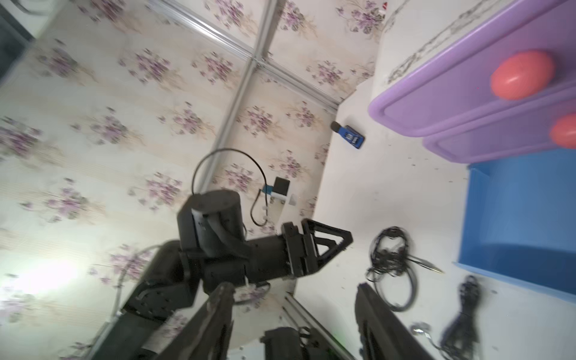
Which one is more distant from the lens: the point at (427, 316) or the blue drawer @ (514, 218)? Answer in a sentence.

Out of the point at (427, 316) and the blue drawer @ (514, 218), the one further from the camera is the point at (427, 316).

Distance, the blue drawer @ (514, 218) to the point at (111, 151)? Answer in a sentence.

The straight-line distance between the blue drawer @ (514, 218) and the point at (111, 151) is 880 millimeters.

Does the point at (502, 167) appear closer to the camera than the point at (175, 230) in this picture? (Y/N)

Y

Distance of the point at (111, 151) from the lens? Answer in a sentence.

Looking through the camera, the point at (111, 151) is about 598 millimeters away.

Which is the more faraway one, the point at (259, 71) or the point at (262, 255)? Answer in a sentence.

Of the pair the point at (259, 71) and the point at (262, 255), the one farther out is the point at (259, 71).

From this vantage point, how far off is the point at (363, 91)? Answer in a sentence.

The camera is separated from the point at (363, 91) by 678 millimeters.

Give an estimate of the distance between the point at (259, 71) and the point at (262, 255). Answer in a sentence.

Between the point at (259, 71) and the point at (262, 255), the distance is 729 millimeters.

